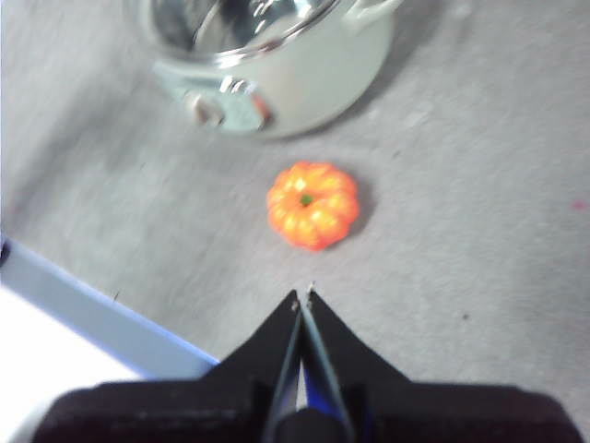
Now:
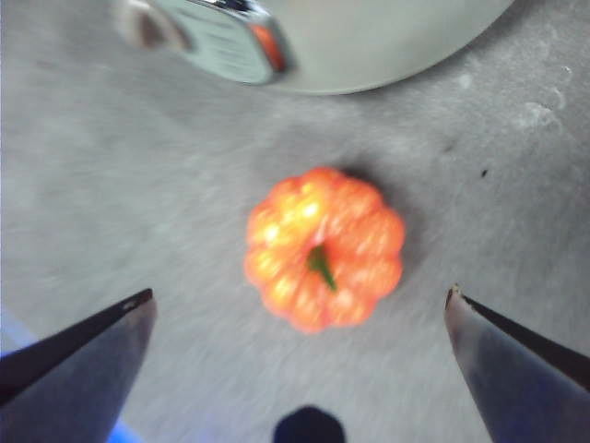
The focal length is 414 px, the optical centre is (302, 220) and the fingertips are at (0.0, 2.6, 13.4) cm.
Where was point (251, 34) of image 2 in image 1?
[249, 100]
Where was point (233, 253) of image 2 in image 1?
[264, 234]
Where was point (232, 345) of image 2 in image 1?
[273, 286]
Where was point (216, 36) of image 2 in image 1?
[234, 106]
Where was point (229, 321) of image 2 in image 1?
[268, 273]
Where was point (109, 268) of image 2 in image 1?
[193, 262]
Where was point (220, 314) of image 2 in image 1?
[263, 270]
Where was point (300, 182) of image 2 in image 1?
[290, 169]
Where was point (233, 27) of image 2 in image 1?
[241, 97]
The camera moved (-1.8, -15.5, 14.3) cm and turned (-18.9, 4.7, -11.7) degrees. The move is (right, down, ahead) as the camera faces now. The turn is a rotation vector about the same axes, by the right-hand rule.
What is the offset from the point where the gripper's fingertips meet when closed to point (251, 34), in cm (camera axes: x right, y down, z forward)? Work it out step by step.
Match in image 1: (249, 100)
Lens distortion: small
Corrected for the turn = (249, 100) rotated by (18.9, -4.7, 11.7) degrees = (248, -87)
Disparity in y = -87 - 34 = -121 px
Pixels from centre = -87 - 220 = -307 px
Depth = (focal length * move down - pixels from centre * move ahead) / disparity = (414 * (-15.5) - (-307) * 14.3) / (-121) = (-6417 - (-4390.1)) / (-121) = -2026.9 / (-121) = 16.8 cm
Right of the camera = (x - centre x) * depth / focal length = (251 - 302) * 16.8 / 414 = -2.1 cm
Down from the camera = (y - centre y) * depth / focal length = (34 - 220) * 16.8 / 414 = -7.5 cm
From the fingertips = (right, down, depth) - fingertips = (-2.1, -7.5, 16.8) - (0.0, 2.6, 13.4) = (-2.1, -10.1, 3.4) cm
Between the fingers? no
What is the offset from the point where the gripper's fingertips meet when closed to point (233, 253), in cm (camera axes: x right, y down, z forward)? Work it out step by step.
Match in image 1: (264, 234)
Lens distortion: small
Corrected for the turn = (264, 234) rotated by (18.9, -4.7, 11.7) degrees = (239, 82)
Disparity in y = 82 - 253 = -171 px
Pixels from centre = 82 - 220 = -138 px
Depth = (focal length * move down - pixels from centre * move ahead) / disparity = (414 * (-15.5) - (-138) * 14.3) / (-171) = (-6417 - (-1973.4)) / (-171) = -4443.6 / (-171) = 26.0 cm
Right of the camera = (x - centre x) * depth / focal length = (233 - 302) * 26.0 / 414 = -4.3 cm
Down from the camera = (y - centre y) * depth / focal length = (253 - 220) * 26.0 / 414 = 2.1 cm
From the fingertips = (right, down, depth) - fingertips = (-4.3, 2.1, 26.0) - (0.0, 2.6, 13.4) = (-4.3, -0.5, 12.6) cm
Between the fingers? no
